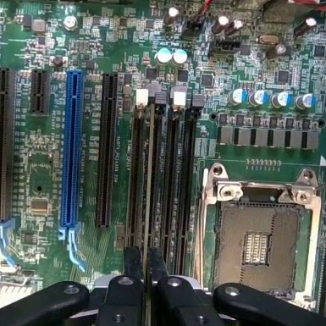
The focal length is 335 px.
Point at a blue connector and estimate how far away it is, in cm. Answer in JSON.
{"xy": [73, 152], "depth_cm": 19.3}
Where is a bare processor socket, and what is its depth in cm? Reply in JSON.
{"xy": [260, 244], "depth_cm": 20.4}
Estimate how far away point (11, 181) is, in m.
0.196
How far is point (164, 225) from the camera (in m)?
0.200
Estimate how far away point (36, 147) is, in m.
0.199
